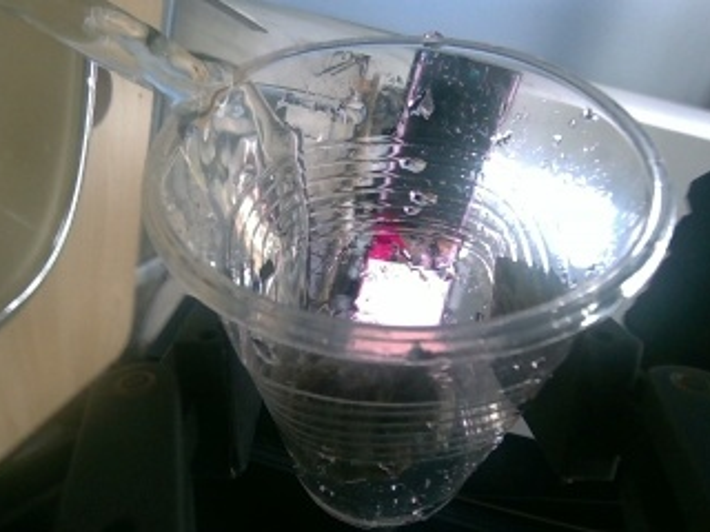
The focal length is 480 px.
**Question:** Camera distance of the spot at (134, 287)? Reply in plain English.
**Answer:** 0.447 m from the camera.

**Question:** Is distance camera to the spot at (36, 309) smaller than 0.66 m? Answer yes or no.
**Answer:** yes

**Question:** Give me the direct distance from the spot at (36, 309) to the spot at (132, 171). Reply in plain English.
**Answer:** 0.134 m or so.

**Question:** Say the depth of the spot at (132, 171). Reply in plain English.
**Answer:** 0.390 m or so.

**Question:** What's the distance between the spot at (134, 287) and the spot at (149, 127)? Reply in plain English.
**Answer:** I get 0.149 m.

